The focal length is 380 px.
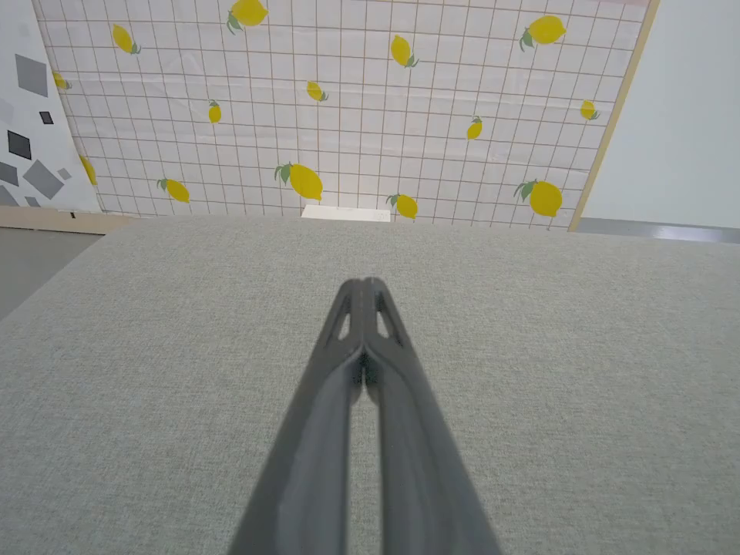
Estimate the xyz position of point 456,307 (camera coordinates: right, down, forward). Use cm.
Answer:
(6.8, 2.3, 30.2)

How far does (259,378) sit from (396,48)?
751 mm

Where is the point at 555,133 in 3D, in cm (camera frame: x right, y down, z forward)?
(41.3, -32.3, 84.3)

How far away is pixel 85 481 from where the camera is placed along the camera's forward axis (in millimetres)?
182

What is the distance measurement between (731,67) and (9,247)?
1.971m

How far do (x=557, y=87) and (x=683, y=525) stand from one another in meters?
0.835

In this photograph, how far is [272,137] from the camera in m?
0.860

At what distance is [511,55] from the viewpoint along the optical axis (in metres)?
0.755

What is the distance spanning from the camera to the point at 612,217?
3.787 ft

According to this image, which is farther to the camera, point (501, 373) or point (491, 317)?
point (491, 317)

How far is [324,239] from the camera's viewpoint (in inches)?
15.26

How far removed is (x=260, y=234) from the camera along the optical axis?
0.392 meters

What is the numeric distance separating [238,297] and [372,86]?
2.175 feet

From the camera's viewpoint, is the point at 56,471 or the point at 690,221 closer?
the point at 56,471

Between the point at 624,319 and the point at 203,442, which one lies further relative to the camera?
the point at 624,319

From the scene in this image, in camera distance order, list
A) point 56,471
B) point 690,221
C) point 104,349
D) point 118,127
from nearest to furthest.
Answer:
1. point 56,471
2. point 104,349
3. point 118,127
4. point 690,221

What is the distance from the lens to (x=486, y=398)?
23.3 cm

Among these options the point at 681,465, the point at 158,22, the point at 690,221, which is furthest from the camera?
the point at 690,221

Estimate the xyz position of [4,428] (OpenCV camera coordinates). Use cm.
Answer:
(-21.6, 9.0, 20.4)

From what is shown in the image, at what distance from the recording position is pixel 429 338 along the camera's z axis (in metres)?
0.271

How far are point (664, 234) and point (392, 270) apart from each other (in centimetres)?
119.8

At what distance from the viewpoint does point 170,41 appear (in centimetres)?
74.0

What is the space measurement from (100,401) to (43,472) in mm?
46
